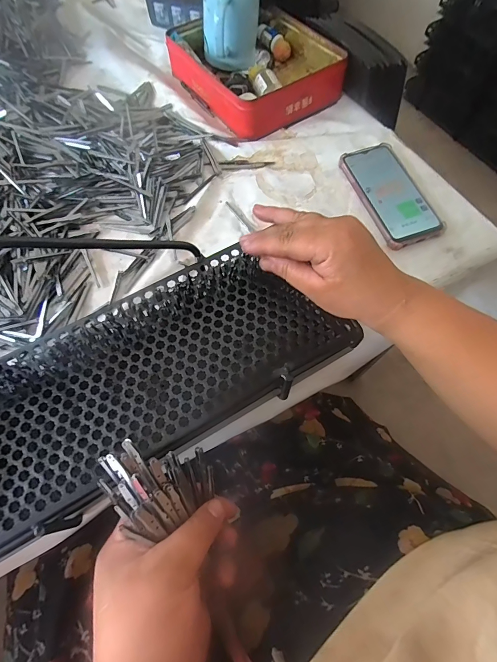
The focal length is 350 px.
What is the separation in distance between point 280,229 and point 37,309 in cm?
28.8

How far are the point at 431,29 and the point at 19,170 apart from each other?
1.409 meters

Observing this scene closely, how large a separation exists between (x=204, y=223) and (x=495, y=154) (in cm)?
128.8

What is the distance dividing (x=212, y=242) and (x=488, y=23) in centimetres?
122.9

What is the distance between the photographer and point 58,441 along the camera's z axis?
285 mm

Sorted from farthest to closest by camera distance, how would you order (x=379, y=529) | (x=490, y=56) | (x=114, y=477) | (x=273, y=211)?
(x=490, y=56) → (x=273, y=211) → (x=379, y=529) → (x=114, y=477)

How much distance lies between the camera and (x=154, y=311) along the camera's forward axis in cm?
32.6

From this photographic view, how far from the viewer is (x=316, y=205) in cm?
48.5

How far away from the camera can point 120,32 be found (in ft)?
2.135

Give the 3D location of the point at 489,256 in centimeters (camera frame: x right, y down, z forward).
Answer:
(30.6, -9.4, 44.9)

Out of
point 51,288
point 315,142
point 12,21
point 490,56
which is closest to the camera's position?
point 51,288

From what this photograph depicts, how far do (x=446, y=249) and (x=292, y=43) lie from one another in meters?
0.458

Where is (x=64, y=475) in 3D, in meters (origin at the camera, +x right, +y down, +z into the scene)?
(-0.143, 0.112, 0.274)

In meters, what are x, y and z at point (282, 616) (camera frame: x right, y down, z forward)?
(0.023, 0.188, 0.233)

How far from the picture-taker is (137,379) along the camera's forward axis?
0.998 feet

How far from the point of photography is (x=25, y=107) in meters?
0.490

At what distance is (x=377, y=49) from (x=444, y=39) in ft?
3.112

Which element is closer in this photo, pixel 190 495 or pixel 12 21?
pixel 190 495

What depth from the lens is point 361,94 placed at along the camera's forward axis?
1.813 feet

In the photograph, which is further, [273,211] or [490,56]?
[490,56]

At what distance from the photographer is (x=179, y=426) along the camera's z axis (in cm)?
28.9

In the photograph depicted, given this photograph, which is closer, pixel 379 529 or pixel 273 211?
pixel 379 529

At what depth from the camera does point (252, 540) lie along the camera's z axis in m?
0.294
